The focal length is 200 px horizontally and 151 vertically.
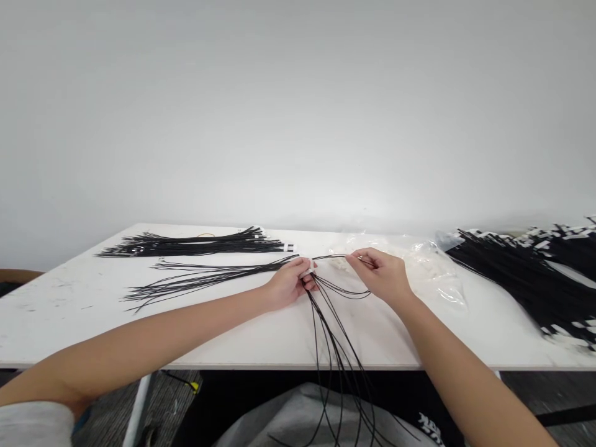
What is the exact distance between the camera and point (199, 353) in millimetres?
254

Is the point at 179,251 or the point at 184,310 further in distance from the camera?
the point at 179,251

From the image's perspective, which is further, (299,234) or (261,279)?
(299,234)

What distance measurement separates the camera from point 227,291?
35.5 centimetres

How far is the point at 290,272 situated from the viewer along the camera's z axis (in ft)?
1.071

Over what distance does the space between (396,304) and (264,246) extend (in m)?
0.317

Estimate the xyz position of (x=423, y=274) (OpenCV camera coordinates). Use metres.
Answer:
(0.267, 0.143, 0.410)

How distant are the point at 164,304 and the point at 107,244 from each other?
29.9 cm

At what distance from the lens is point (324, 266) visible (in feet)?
1.447

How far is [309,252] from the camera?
464 millimetres

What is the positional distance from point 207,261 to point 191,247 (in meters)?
0.076

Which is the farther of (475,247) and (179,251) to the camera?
(475,247)

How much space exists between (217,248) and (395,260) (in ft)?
1.262

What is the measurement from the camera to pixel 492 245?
1.640 feet

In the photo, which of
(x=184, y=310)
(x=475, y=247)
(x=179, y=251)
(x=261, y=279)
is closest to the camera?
(x=184, y=310)

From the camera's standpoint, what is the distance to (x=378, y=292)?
0.287m

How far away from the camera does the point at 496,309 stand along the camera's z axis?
33.3 cm

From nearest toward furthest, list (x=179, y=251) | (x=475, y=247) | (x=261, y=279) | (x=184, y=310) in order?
(x=184, y=310) < (x=261, y=279) < (x=179, y=251) < (x=475, y=247)

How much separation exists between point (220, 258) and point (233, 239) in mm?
88

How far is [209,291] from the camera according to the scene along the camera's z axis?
13.87 inches

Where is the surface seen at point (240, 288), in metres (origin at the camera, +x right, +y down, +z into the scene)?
(-0.105, 0.157, 0.363)

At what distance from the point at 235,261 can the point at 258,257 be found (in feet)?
0.168

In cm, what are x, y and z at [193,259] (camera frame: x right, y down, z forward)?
(-22.8, 10.4, 43.6)
